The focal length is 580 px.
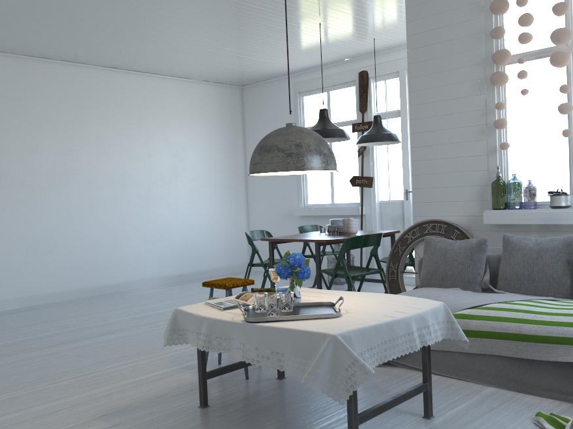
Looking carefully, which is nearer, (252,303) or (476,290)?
(252,303)

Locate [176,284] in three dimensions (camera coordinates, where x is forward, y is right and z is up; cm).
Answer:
(1003, -192, -122)

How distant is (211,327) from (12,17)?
517cm

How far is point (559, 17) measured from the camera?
516 centimetres

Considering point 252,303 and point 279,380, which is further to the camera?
point 279,380

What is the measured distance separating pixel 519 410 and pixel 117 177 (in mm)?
7429

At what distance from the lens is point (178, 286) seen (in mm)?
9785

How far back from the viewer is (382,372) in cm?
460

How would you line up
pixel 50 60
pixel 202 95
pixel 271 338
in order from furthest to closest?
pixel 202 95 > pixel 50 60 > pixel 271 338

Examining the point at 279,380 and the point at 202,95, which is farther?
the point at 202,95

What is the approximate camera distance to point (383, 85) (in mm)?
9240

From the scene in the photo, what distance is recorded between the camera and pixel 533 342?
13.0 feet

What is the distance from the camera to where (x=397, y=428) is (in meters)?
3.50

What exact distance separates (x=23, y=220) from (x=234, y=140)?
4.36 metres

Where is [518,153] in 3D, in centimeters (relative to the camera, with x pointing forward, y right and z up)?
(547, 219, 58)

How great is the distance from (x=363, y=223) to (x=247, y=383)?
18.0 feet

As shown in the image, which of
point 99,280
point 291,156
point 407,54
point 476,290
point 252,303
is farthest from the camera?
point 99,280

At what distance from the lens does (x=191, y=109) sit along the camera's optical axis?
34.8 ft

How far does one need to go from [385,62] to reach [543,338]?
6.14 meters

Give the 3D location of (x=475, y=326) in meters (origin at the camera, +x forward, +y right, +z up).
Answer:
(4.27, 1.39, -0.83)

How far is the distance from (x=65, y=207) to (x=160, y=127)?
2231mm

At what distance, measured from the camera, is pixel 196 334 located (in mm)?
3674

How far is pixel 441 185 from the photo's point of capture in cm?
597
